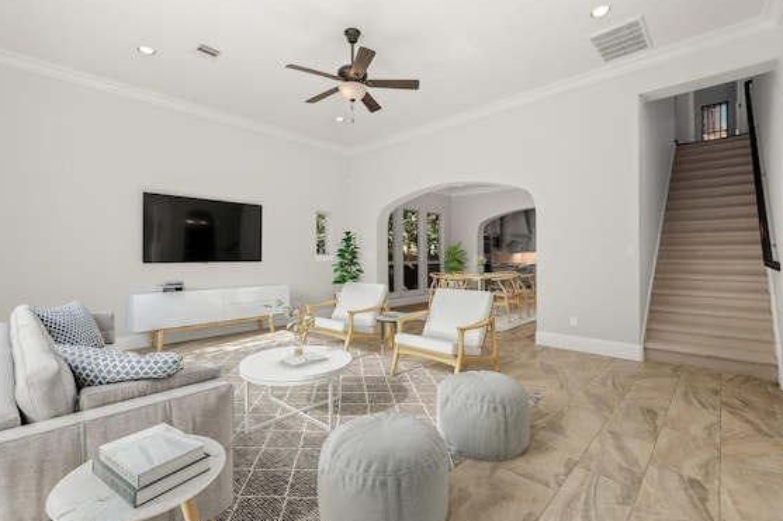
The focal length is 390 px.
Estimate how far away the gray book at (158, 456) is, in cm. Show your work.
Edges: (112, 471), (195, 438)
True size ≈ 27.4 cm
Size in the image = sqrt((195 - 112)^2 + (471 - 438)^2) = 89 px
Distance from the camera = focal length * true size / size in the image = 390 * 27.4 / 89 = 120.1 cm
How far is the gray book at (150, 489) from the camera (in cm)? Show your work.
Edges: (92, 470), (211, 467)
True size ≈ 35.2 cm
Size in the image = sqrt((211 - 92)^2 + (470 - 467)^2) = 119 px
Distance from the camera = focal length * true size / size in the image = 390 * 35.2 / 119 = 115.4 cm
